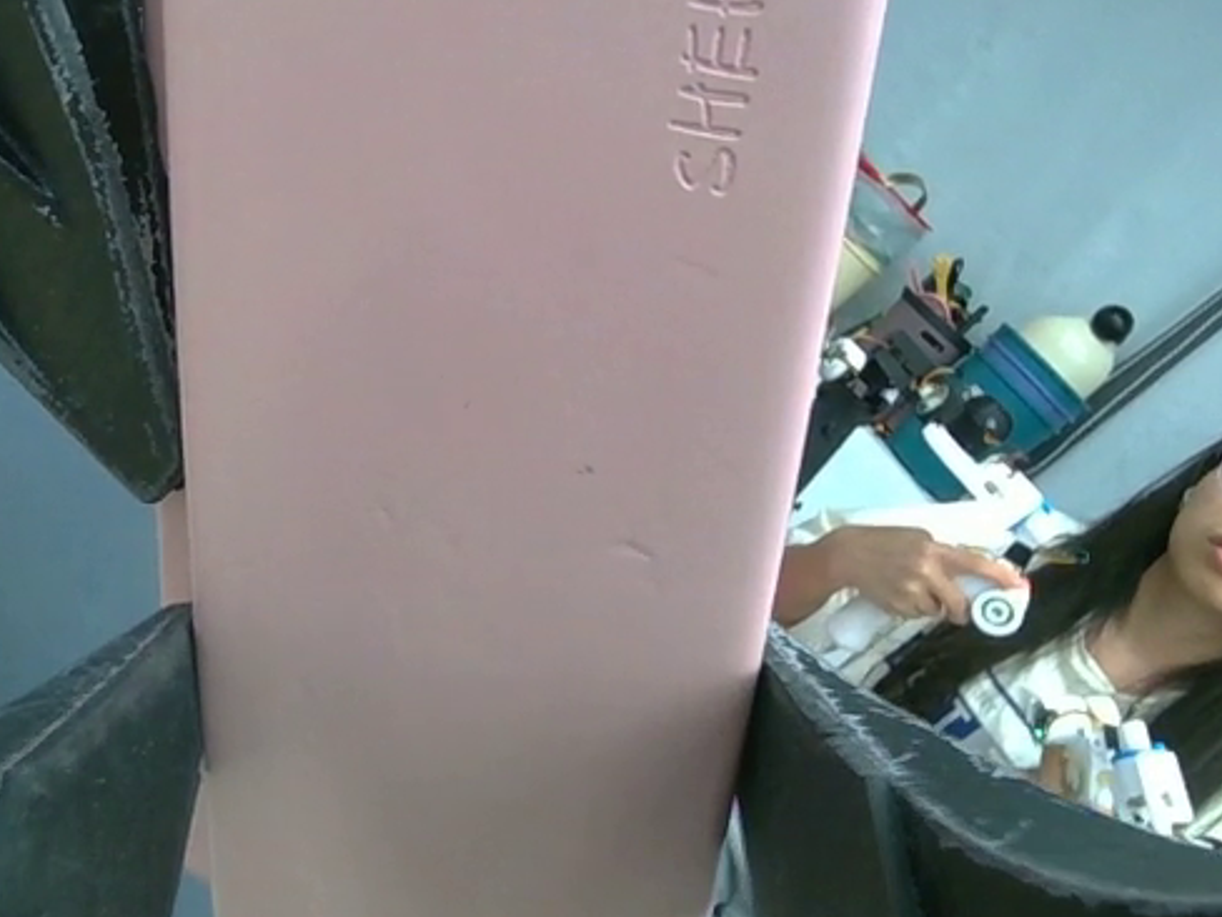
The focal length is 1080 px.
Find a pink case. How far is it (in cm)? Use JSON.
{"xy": [514, 48], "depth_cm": 9.2}
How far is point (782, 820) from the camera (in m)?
0.111
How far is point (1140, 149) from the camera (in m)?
2.491
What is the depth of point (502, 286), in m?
0.100
